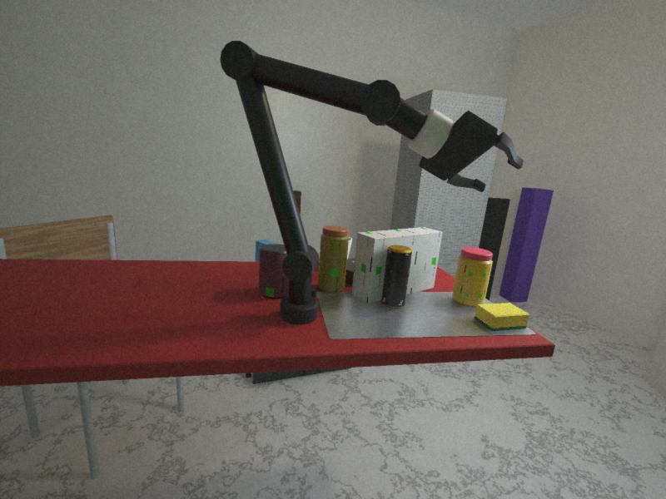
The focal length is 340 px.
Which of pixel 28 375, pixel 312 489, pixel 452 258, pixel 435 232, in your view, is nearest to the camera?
pixel 28 375

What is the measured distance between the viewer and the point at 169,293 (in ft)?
2.450

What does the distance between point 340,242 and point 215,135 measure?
226.3 cm

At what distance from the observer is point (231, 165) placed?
274.0 cm

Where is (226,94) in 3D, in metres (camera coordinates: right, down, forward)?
(-0.819, -1.188, 2.590)

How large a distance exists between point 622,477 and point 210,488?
5.313ft

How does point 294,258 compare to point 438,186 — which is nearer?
point 294,258

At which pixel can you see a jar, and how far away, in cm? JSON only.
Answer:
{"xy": [333, 259], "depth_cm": 78.4}

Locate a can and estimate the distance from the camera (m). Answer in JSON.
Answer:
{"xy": [396, 276], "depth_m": 0.727}

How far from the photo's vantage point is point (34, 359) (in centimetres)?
49.3

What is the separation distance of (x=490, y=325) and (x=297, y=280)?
397mm

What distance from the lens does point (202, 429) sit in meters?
1.455

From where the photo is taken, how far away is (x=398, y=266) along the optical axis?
0.721 m

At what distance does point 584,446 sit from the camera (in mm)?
1517

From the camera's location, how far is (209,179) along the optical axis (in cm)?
271.2

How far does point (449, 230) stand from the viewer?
2088 millimetres

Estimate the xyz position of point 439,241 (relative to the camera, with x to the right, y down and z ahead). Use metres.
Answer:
(0.270, -0.020, 0.856)

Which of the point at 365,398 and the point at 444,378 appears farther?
the point at 444,378

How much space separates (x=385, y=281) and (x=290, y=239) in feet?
0.818
